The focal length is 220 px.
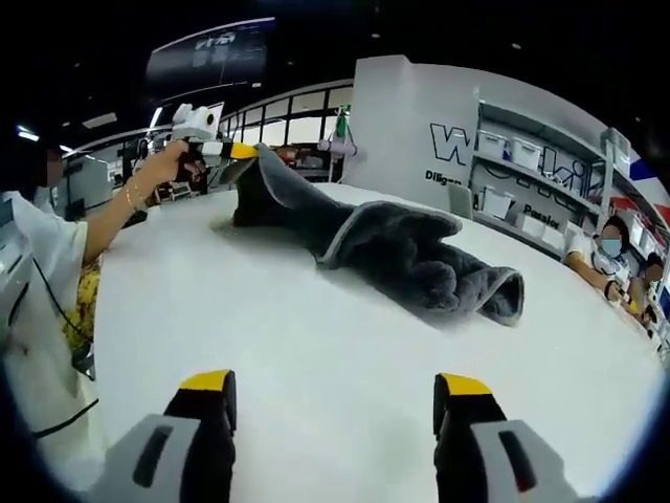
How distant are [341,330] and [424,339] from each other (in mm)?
82

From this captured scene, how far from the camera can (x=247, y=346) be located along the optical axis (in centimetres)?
16.4

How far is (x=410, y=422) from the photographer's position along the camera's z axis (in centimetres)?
11.7

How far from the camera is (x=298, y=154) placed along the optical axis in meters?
2.56

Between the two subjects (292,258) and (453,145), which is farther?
(453,145)

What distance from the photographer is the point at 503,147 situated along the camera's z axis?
51.55 inches

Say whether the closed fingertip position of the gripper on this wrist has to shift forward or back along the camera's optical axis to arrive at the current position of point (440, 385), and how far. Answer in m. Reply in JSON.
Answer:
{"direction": "back", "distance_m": 0.036}

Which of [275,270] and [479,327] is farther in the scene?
[275,270]

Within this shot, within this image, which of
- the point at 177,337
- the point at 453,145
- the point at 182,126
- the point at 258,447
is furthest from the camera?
the point at 453,145

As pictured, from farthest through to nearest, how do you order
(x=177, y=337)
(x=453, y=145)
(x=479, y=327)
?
(x=453, y=145) → (x=479, y=327) → (x=177, y=337)

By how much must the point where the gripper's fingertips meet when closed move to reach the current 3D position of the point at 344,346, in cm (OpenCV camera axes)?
(-0.4, 1.0, 5.2)

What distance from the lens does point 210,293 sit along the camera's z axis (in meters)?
0.21

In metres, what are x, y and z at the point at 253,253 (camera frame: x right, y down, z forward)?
(-0.125, -0.024, 0.318)

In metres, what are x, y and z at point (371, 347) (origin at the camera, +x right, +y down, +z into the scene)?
(0.031, 0.068, 0.181)

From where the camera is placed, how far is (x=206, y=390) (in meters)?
0.07

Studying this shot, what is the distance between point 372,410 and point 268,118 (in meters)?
5.54

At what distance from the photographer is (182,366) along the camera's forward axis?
0.13 m

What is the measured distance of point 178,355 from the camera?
0.448 ft

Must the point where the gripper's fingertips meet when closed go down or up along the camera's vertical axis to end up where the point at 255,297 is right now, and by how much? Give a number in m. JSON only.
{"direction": "up", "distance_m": 0.025}

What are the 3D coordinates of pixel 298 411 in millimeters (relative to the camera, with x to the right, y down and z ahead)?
(-24, 93, 121)

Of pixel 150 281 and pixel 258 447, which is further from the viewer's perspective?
pixel 150 281

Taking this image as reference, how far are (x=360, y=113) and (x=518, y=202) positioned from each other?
2.23 meters

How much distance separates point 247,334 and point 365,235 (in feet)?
0.57

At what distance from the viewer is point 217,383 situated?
82 mm

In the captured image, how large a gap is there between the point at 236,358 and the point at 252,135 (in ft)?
19.56

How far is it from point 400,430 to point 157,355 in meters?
0.20

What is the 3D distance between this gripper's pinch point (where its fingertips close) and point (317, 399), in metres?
0.04
